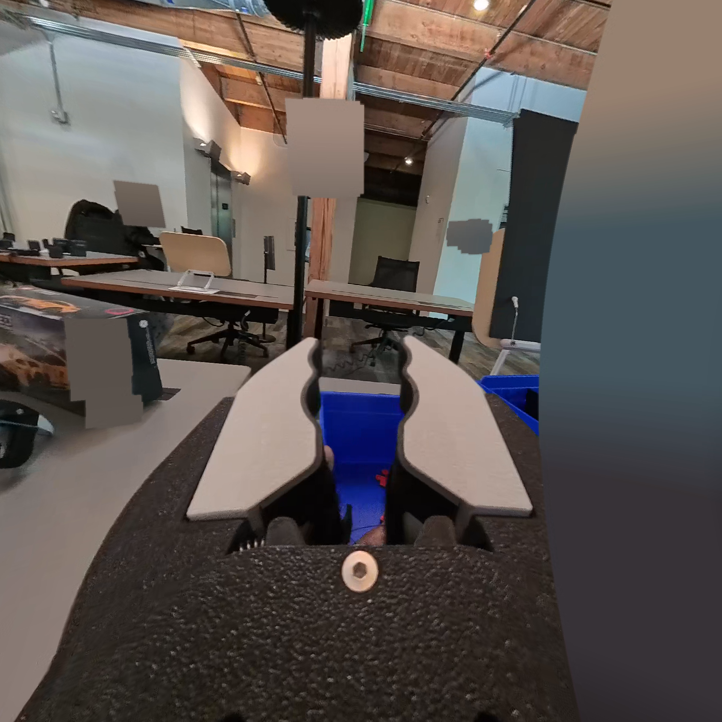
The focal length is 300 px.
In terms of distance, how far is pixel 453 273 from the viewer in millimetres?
4760

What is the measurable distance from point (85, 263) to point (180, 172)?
3030 millimetres

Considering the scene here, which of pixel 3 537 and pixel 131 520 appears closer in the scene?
pixel 131 520

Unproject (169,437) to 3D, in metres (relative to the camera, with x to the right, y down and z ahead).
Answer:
(-0.263, 0.105, 0.415)

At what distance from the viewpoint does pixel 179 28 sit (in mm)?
3521

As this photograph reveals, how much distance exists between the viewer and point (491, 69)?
387.5 centimetres

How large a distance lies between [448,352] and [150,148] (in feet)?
14.924

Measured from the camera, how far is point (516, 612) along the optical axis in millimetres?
45

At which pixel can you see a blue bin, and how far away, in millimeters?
(359, 414), 399 millimeters

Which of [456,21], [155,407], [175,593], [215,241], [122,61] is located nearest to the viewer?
[175,593]

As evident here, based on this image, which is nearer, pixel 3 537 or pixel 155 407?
pixel 3 537

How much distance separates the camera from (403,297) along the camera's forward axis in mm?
2037

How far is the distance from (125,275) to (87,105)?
11.881 feet

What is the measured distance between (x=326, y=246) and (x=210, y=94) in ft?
12.947

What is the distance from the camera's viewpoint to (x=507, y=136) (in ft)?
13.710

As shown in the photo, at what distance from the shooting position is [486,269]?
1.969ft

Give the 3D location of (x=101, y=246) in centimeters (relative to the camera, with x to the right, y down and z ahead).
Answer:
(-248.8, -109.9, 290.7)

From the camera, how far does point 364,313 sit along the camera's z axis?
182.7 centimetres

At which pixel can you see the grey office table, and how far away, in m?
[78,508], 0.297 m
